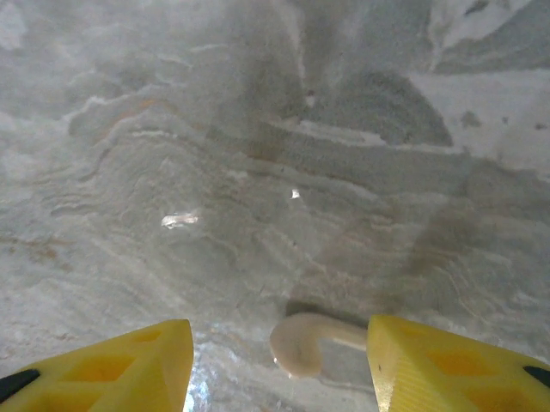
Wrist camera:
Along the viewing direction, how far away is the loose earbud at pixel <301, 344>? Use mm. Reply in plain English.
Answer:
The distance between the lens and the loose earbud at pixel <301, 344> is 111 millimetres.
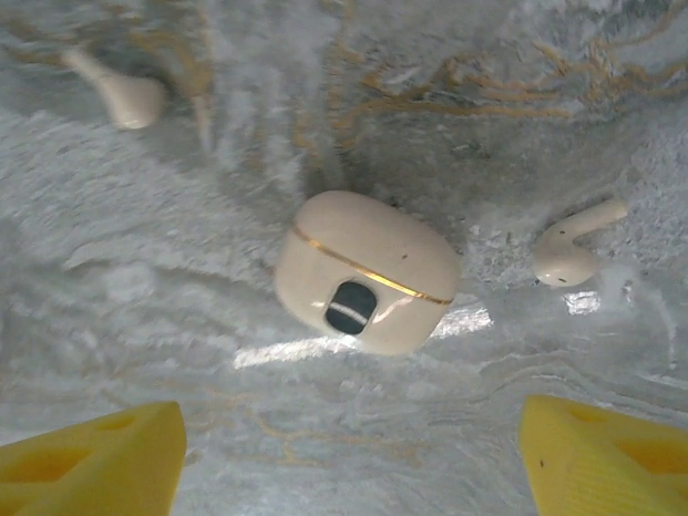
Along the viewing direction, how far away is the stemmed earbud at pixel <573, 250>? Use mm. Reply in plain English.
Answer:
The distance between the lens and the stemmed earbud at pixel <573, 250> is 125 millimetres.
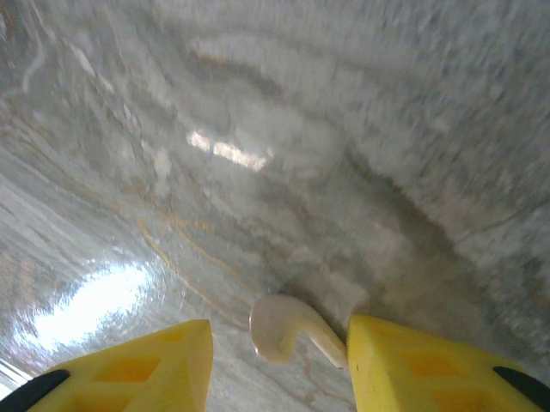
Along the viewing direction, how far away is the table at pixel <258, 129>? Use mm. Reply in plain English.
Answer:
The distance between the lens and the table at pixel <258, 129> is 74 millimetres.
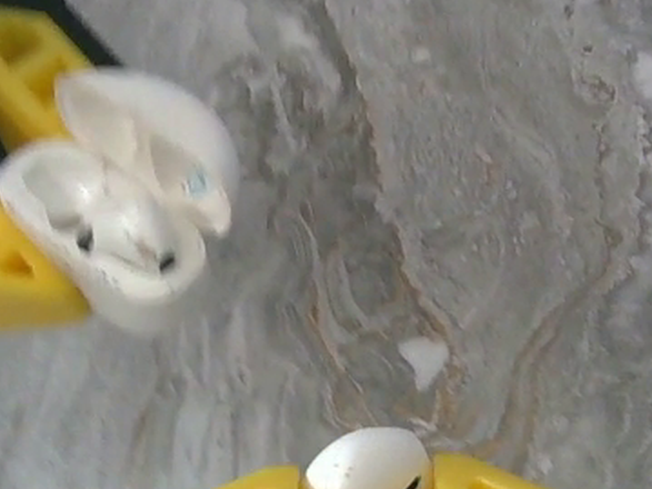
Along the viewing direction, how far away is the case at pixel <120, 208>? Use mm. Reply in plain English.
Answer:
The distance between the lens and the case at pixel <120, 208> is 142 millimetres.
